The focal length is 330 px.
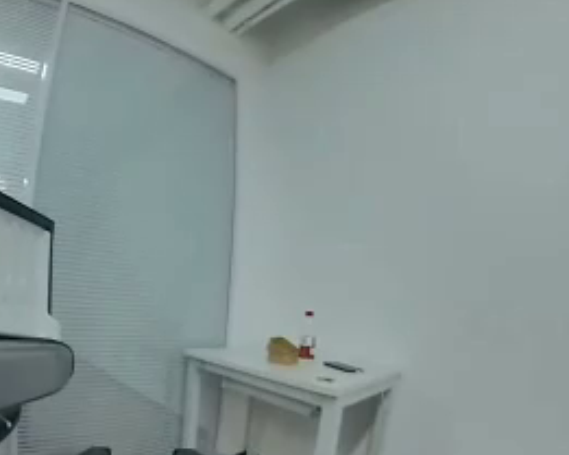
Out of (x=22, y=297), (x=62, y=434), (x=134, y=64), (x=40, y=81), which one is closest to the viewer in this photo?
(x=22, y=297)

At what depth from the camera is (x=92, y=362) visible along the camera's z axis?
3.591ft

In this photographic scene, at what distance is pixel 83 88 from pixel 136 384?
4.458ft

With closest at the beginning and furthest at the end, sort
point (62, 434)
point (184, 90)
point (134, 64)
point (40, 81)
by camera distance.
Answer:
point (62, 434) < point (40, 81) < point (134, 64) < point (184, 90)

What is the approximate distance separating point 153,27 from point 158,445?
2.165m

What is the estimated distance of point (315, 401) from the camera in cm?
103.4

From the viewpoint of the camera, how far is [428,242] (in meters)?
1.488

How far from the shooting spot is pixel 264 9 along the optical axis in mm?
1939

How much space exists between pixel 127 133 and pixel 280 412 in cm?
166.0

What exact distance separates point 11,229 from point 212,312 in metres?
1.210

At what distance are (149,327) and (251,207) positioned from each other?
90.5 centimetres

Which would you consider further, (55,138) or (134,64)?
(134,64)

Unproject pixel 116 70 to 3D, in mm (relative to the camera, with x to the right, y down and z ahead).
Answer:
(-715, -773, 1379)

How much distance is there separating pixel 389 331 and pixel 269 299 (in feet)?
2.219

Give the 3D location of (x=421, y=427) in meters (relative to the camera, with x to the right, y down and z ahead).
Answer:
(0.636, 0.789, 1.309)

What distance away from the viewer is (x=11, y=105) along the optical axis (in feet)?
3.177

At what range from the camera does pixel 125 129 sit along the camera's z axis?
1.374m

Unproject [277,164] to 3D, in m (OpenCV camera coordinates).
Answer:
(-0.031, -0.375, 2.062)

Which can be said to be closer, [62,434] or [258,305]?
[62,434]

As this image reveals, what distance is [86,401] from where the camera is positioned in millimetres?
1040

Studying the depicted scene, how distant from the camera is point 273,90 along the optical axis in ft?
7.154

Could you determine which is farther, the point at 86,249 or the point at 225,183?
the point at 225,183

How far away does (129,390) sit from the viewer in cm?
121.3
